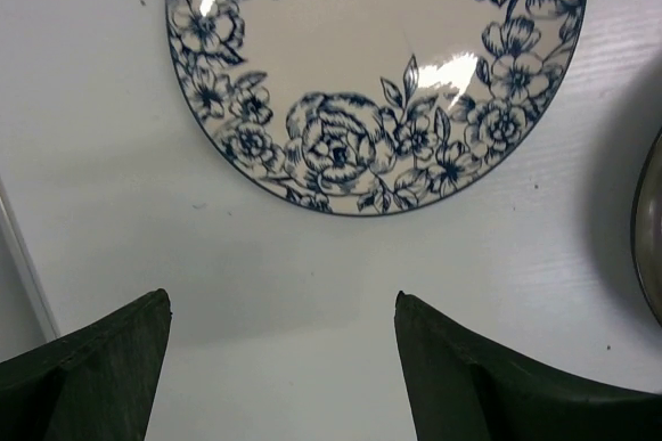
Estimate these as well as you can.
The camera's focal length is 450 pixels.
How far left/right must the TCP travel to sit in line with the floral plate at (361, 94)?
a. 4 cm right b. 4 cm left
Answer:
a
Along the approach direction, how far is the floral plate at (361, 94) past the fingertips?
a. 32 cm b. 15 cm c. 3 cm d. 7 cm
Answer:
b
